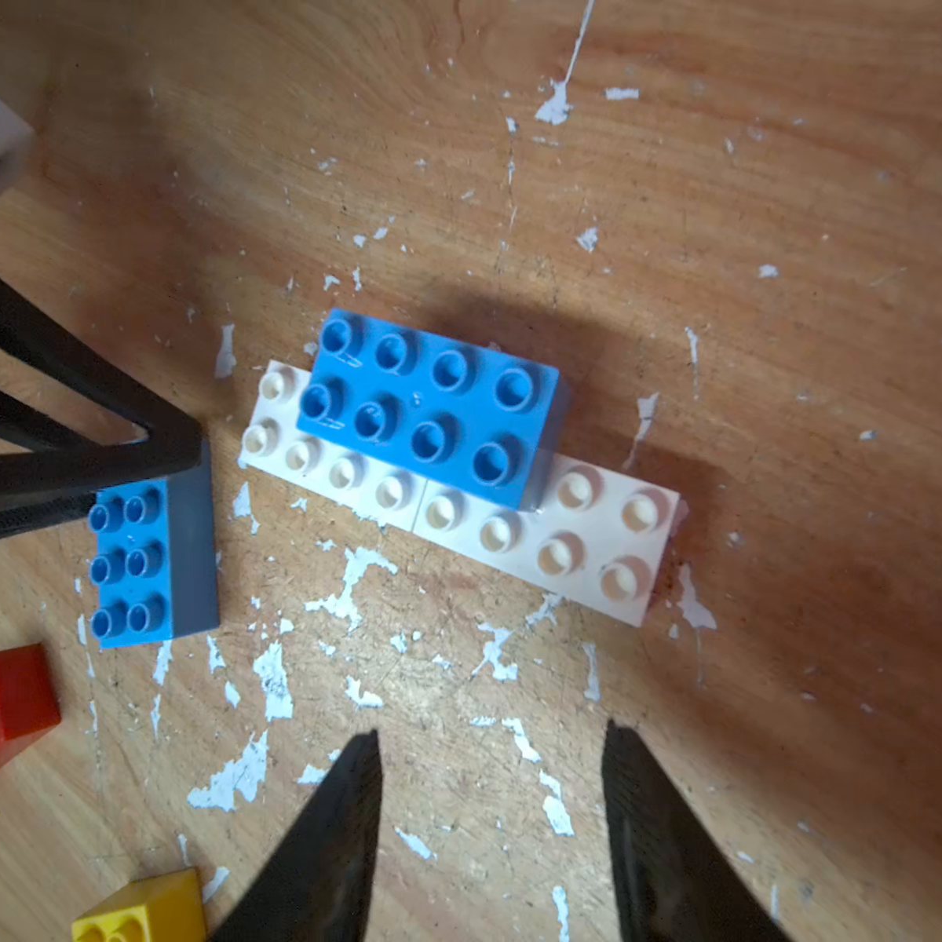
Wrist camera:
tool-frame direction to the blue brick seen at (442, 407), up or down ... up
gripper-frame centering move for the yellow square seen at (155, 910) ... left: 10.7 centimeters, down: 10.3 centimeters
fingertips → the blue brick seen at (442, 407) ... 7.4 centimeters
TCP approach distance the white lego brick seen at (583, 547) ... 5.0 centimeters
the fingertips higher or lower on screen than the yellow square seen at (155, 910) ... higher
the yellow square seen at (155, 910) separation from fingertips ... 15.0 centimeters
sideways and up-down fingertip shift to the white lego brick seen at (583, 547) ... right: 2.2 centimeters, up: 0.9 centimeters
